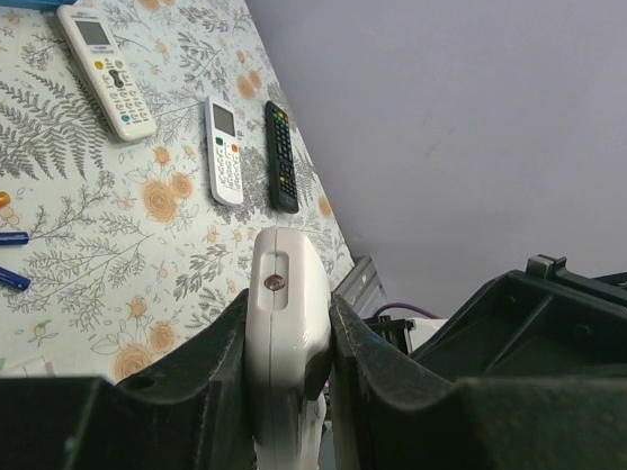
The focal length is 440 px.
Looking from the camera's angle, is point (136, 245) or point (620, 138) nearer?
point (136, 245)

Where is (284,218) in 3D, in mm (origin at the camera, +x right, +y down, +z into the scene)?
(-44, -24, 656)

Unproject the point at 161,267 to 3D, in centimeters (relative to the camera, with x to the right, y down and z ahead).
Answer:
(-15.2, 3.2, 43.6)

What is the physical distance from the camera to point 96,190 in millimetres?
396

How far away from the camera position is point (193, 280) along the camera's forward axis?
46.7 centimetres

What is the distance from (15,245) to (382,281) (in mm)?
658

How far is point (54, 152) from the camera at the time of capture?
1.217 ft

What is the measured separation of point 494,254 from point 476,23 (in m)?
0.37

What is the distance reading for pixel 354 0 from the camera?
71.6cm

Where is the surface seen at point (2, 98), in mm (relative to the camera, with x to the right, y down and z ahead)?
(-250, -110, 345)

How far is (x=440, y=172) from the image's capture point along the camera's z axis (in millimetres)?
753

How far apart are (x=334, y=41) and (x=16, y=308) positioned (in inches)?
24.84

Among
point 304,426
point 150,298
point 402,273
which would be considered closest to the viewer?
point 304,426

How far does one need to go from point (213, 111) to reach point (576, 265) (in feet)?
1.99

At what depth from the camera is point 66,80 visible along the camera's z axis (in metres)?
0.40

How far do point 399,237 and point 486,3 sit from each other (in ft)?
1.28

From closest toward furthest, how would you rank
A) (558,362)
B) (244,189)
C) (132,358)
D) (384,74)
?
(558,362)
(132,358)
(244,189)
(384,74)

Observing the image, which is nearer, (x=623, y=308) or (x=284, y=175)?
(x=623, y=308)

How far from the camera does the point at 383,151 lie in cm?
77.8

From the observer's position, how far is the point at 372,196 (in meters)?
0.81

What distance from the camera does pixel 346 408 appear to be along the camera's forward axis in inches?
3.22

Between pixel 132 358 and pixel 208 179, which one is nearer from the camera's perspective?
pixel 132 358

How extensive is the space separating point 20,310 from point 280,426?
293mm
